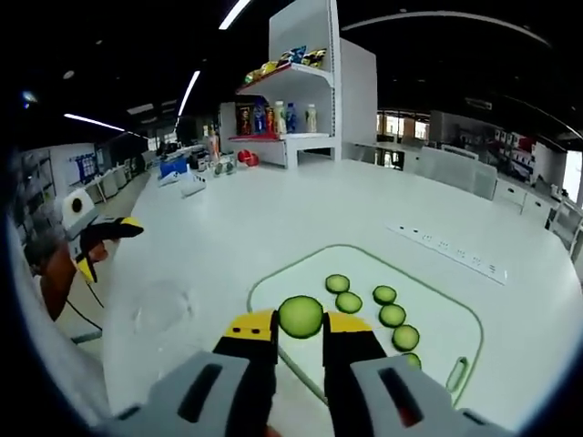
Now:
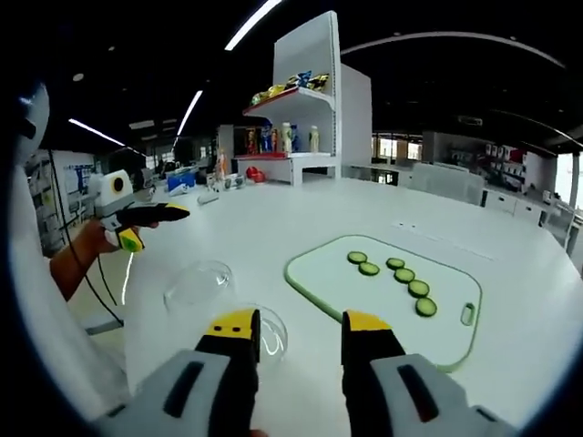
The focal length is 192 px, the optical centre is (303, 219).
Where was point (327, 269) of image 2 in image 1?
hidden
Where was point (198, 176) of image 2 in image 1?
[190, 161]
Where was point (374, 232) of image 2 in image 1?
[366, 240]
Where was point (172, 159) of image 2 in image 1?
[175, 140]
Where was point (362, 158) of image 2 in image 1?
[365, 137]
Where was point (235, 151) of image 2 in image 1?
[238, 128]
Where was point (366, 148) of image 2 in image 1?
[370, 127]
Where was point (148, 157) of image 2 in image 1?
[150, 140]
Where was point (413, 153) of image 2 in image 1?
[420, 132]
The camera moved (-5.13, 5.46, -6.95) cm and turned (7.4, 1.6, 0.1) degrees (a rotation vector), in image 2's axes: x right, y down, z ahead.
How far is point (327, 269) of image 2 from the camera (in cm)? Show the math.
Match in image 1: hidden, so can't triangulate
Estimated depth ≈ 28.3 cm
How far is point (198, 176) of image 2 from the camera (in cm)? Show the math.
Match in image 1: (190, 161)
Lens distortion: too large to triangulate
Estimated depth ≈ 120.2 cm
